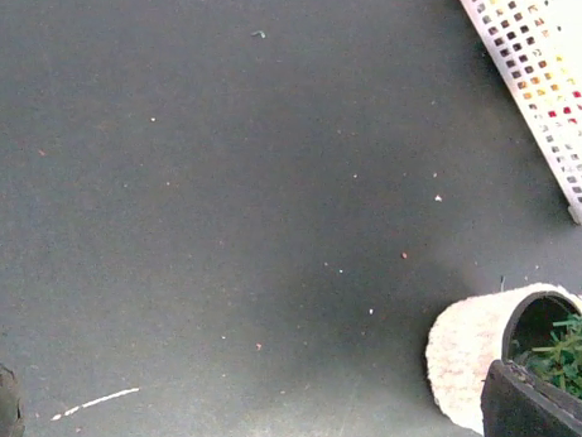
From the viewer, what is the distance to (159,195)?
266 millimetres

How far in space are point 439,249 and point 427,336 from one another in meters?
0.07

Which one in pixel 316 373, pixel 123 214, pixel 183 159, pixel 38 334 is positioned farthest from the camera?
pixel 316 373

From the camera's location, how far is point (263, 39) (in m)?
0.32

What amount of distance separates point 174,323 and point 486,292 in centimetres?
25.1

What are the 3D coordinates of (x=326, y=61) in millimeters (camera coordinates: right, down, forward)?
(24, -109, 346)

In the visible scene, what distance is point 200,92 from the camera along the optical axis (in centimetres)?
28.9

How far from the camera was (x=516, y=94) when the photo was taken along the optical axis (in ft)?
1.48

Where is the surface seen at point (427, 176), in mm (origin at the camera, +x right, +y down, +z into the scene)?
(101, -32, 380)

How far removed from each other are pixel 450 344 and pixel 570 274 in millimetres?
196

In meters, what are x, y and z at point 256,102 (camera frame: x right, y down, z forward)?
(-0.022, -0.072, 0.310)

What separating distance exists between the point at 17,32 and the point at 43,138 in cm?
5.6

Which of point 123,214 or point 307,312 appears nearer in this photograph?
point 123,214

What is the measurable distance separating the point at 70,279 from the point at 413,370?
231mm

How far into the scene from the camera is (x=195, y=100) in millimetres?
287

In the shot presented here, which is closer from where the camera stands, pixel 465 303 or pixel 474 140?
pixel 465 303

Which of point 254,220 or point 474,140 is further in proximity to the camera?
point 474,140

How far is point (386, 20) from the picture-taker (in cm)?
38.6

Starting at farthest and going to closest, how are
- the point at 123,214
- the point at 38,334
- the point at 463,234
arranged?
the point at 463,234 → the point at 123,214 → the point at 38,334

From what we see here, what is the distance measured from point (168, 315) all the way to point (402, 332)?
165 mm

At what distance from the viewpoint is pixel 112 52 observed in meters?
0.27

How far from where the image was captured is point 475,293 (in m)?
0.39

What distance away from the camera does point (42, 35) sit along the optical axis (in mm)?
246
